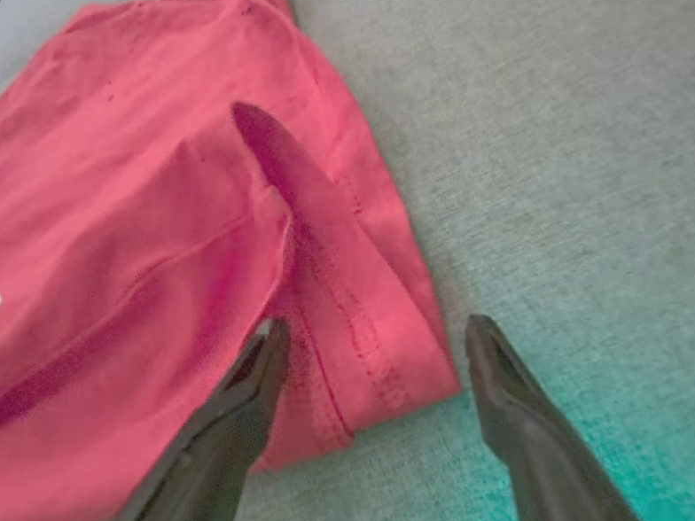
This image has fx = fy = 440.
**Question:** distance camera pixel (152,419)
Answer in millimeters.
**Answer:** 115 millimeters

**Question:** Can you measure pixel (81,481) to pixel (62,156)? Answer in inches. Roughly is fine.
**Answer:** 5 inches

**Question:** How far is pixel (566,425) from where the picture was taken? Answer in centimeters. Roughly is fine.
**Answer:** 7 centimeters

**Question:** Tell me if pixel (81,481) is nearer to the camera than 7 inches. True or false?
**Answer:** true

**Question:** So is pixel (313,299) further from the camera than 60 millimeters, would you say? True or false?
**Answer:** true

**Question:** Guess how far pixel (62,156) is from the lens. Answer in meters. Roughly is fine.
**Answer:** 0.18 meters

